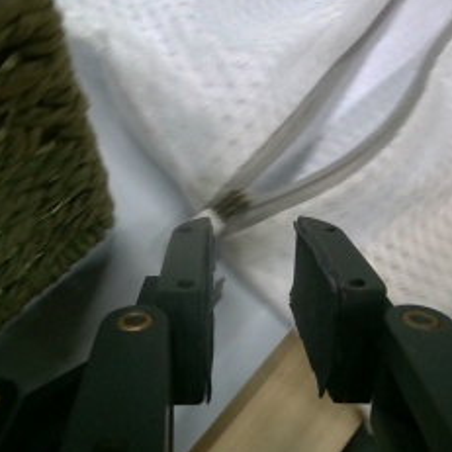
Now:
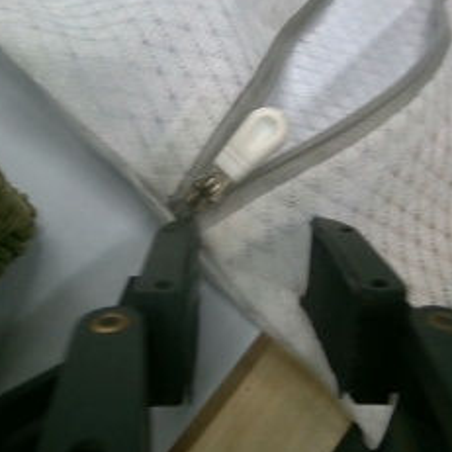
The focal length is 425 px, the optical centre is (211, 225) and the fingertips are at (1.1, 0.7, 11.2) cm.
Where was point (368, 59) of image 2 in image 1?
[377, 98]
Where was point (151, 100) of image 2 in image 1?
[210, 122]
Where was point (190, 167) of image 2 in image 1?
[228, 180]
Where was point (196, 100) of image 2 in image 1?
[243, 126]
